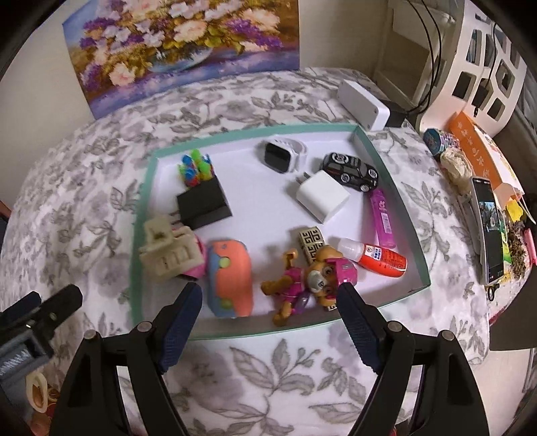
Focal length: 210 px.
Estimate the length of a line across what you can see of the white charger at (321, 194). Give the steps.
Physical size ≈ 4.4 cm
Edge pixels: (307, 210), (336, 180)
Apparent size = √((336 − 307)² + (210 − 180)²) = 42 px
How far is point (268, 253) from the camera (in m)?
0.204
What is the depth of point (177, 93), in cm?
36.5
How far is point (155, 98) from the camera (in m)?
0.370
